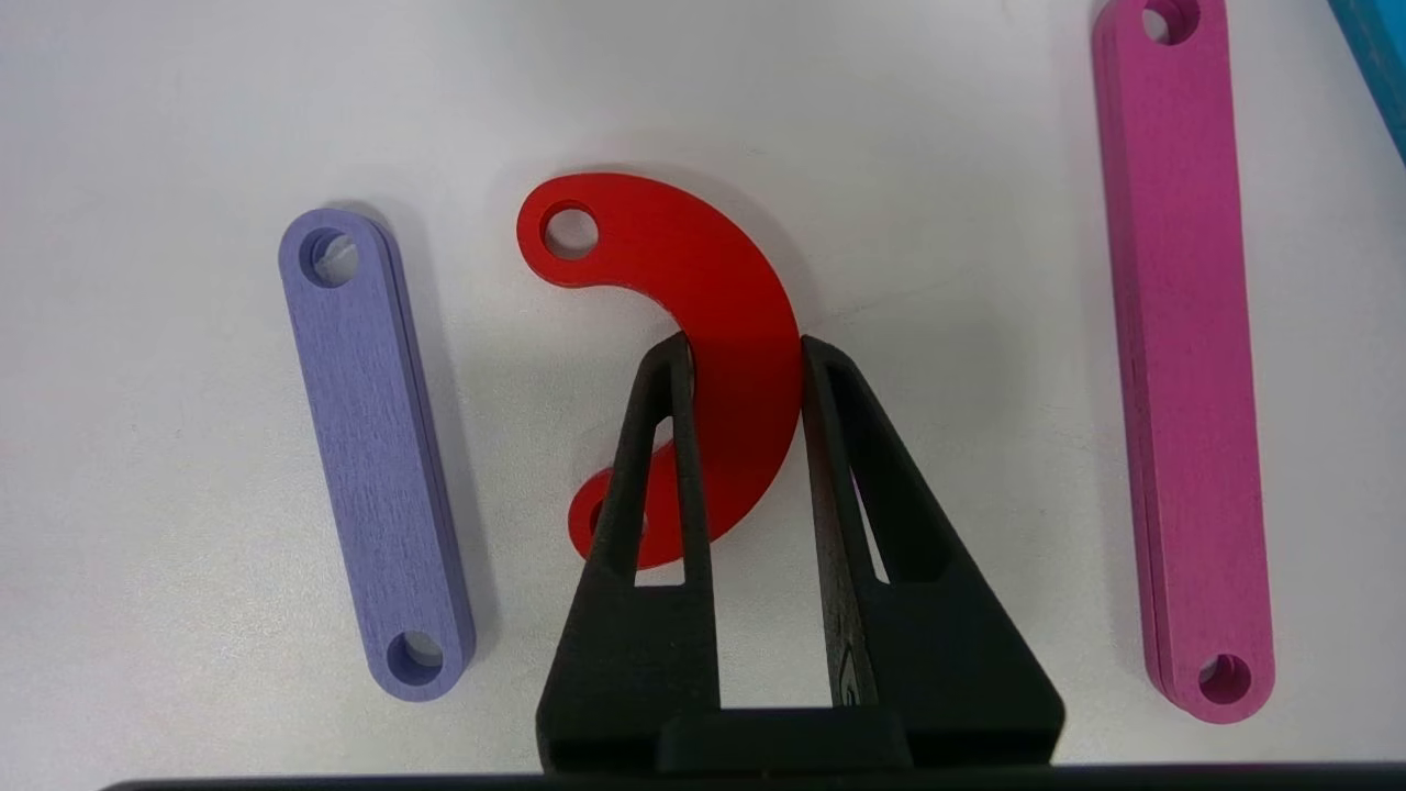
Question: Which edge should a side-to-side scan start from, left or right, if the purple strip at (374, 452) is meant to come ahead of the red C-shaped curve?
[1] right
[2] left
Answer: [2]

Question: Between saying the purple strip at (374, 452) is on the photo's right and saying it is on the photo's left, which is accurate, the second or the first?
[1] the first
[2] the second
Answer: [2]

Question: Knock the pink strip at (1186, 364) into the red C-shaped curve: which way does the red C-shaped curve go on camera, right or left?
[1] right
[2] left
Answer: [2]

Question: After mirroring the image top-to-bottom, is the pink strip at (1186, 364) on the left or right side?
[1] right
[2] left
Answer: [1]

